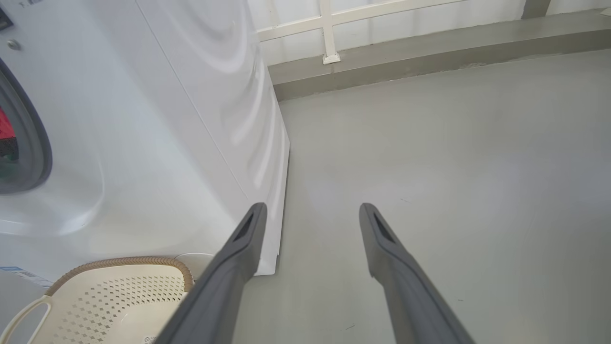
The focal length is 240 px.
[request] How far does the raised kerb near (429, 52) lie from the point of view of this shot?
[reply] 82 centimetres.
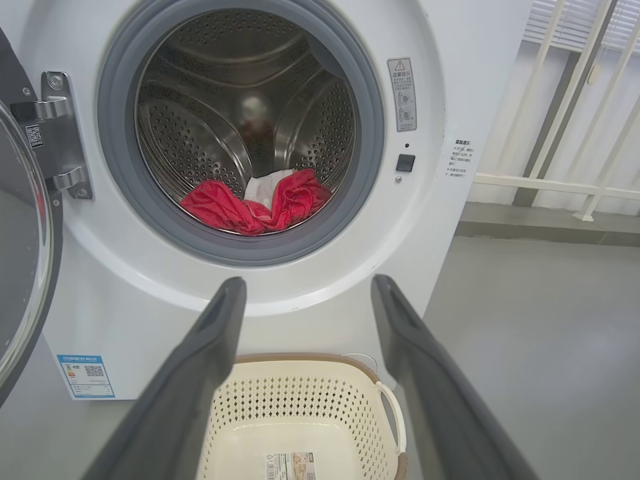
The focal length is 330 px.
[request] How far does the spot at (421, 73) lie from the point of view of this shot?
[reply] 36 centimetres.
